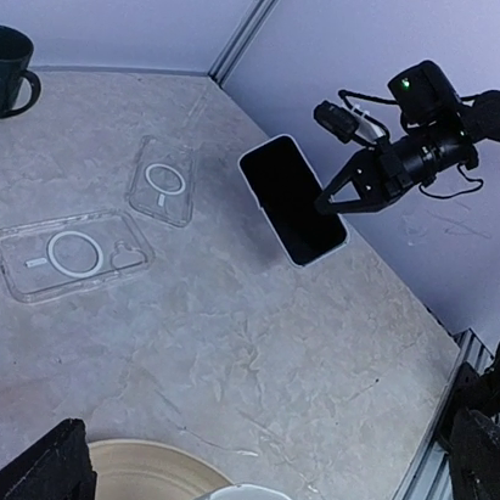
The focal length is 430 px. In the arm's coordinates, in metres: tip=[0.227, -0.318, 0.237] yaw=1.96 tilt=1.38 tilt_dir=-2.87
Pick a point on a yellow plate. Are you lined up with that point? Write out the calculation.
Yellow plate: pixel (146, 479)
Spot straight below the gripper: below the picture
Gap right in the picture ≈ 0.035 m
Gap up in the picture ≈ 0.055 m
Picture right, in the arm's axes = (cos(yaw), sin(yaw)) = (cos(1.96), sin(1.96)) = (-0.379, 0.925)
Picture up, in the arm's axes = (-sin(yaw), cos(yaw)) = (-0.925, -0.379)
Move = gap right · picture right + gap up · picture up = 0.035 · (-0.379, 0.925) + 0.055 · (-0.925, -0.379) = (-0.064, 0.012) m
New position = tip + move = (0.227, -0.318) + (-0.064, 0.012) = (0.163, -0.306) m
Distance to move = √((-0.064)² + 0.012²) = 0.065 m
Lined up (within 0.02 m)? 0.065 ≥ 0.02, so no
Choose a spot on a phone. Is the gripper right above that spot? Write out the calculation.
Phone: pixel (281, 179)
Spot straight below the gripper: below the picture
Gap right in the picture ≈ 0.104 m
Gap up in the picture ≈ 0.379 m
Picture right, in the arm's axes = (cos(yaw), sin(yaw)) = (cos(1.96), sin(1.96)) = (-0.379, 0.925)
Picture up, in the arm's axes = (-sin(yaw), cos(yaw)) = (-0.925, -0.379)
Move = gap right · picture right + gap up · picture up = 0.104 · (-0.379, 0.925) + 0.379 · (-0.925, -0.379) = (-0.390, -0.047) m
New position = tip + move = (0.227, -0.318) + (-0.390, -0.047) = (-0.163, -0.365) m
Distance to move = √((-0.390)² + (-0.047)²) = 0.393 m
Lined up (within 0.02 m)? 0.393 ≥ 0.02, so no
